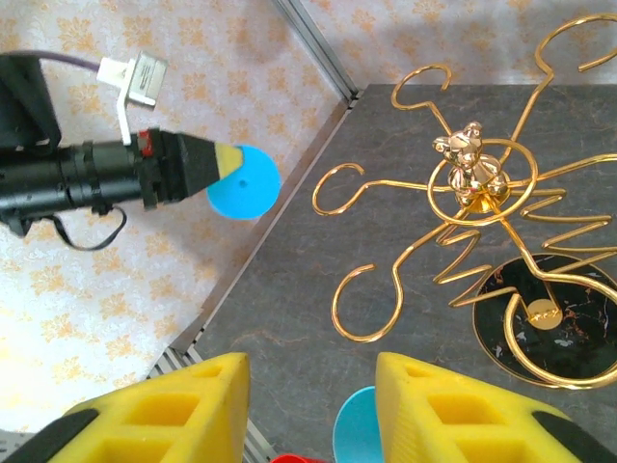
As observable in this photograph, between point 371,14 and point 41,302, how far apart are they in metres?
0.776

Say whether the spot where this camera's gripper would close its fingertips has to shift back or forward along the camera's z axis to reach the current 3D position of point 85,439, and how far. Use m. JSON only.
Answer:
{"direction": "back", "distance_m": 0.037}

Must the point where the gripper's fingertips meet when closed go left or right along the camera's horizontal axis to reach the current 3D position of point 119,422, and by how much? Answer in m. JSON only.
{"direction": "left", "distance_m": 0.032}

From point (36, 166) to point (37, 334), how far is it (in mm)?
495

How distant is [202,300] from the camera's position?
847mm

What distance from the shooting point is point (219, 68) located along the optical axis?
725mm

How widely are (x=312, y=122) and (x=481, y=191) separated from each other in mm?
720

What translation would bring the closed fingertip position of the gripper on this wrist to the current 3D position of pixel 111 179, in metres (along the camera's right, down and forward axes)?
(-0.172, -0.076, 0.225)

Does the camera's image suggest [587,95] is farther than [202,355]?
No

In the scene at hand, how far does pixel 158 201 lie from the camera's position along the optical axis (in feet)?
1.127

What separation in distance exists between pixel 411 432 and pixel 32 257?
72.9 cm

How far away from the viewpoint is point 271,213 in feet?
2.959

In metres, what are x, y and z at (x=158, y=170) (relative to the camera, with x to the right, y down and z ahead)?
(-0.131, -0.049, 0.320)

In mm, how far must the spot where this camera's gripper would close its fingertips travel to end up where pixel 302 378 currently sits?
534

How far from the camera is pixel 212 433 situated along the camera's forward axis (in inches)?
2.50

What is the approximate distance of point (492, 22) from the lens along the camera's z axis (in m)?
0.562

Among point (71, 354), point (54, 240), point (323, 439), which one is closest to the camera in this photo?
point (323, 439)

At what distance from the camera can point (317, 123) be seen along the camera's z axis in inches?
36.06

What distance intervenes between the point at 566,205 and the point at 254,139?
1.929ft

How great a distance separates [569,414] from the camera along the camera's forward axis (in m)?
0.384

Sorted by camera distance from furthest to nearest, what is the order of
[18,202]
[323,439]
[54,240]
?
[54,240] > [323,439] > [18,202]

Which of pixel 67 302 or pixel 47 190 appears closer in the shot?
pixel 47 190

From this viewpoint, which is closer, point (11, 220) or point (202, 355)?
point (11, 220)

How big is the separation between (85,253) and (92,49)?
0.339 m

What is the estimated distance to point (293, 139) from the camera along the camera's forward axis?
0.885 metres

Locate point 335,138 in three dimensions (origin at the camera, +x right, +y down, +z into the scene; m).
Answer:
(0.050, -0.201, 0.843)

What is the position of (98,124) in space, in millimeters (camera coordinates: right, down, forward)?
(-356, -172, 623)
